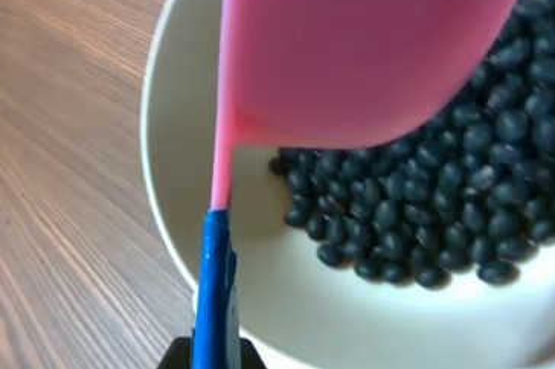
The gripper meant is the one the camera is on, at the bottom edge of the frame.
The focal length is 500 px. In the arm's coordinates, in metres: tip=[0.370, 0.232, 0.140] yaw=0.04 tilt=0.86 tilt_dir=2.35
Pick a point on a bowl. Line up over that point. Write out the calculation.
Bowl: at (400, 339)
Spot straight below the gripper: (355, 327)
Offset right in the image ≈ 0.013 m
Offset up in the image ≈ -0.003 m
Image right, in the arm's axes = (cos(yaw), sin(yaw)) = (cos(0.04), sin(0.04)) = (0.999, 0.040)
Image up, in the arm's axes = (-sin(yaw), cos(yaw)) = (-0.040, 0.999)
Move = offset right × image right + offset up × image up = 0.013 × (0.999, 0.040) + (-0.003) × (-0.040, 0.999) = (0.013, -0.002) m
New position = tip + move = (0.370, 0.232) + (0.013, -0.002) = (0.383, 0.230) m
Length of the move = √(0.013² + (-0.002)²) = 0.013 m
Lined up before moving (within 0.02 m)? 0.013 < 0.02, so yes
